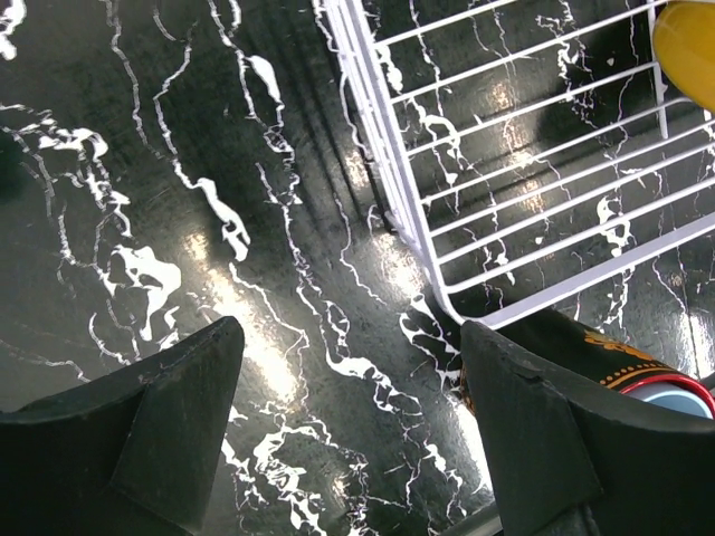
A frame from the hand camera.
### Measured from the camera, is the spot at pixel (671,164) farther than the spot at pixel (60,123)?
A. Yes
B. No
A

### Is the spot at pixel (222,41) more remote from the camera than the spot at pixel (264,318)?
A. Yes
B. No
B

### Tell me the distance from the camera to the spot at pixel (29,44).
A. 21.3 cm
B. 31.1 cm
A

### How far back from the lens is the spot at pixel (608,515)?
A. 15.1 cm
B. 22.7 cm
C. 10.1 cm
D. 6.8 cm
D

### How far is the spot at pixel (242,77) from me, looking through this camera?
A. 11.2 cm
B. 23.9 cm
B

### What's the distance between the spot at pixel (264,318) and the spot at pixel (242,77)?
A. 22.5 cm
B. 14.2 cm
B

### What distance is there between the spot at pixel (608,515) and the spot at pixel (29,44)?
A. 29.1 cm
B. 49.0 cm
A

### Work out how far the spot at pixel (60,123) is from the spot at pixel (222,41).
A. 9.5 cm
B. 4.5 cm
A

